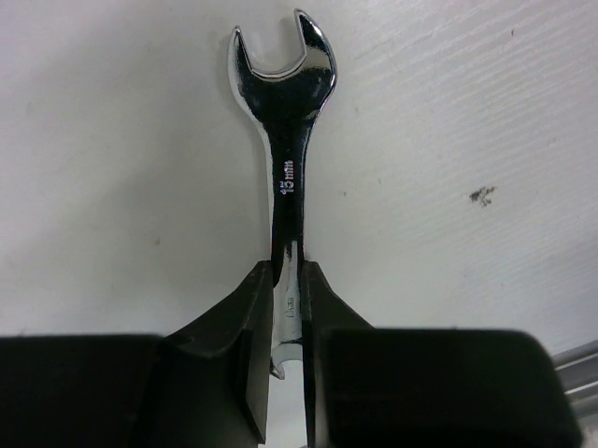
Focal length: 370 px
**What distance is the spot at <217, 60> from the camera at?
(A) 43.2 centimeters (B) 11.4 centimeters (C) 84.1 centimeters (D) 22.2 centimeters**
B

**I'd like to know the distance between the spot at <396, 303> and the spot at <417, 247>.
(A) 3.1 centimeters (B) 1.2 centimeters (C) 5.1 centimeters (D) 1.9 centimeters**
A

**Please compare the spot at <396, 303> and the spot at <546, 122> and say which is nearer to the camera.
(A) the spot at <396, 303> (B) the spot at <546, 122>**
B

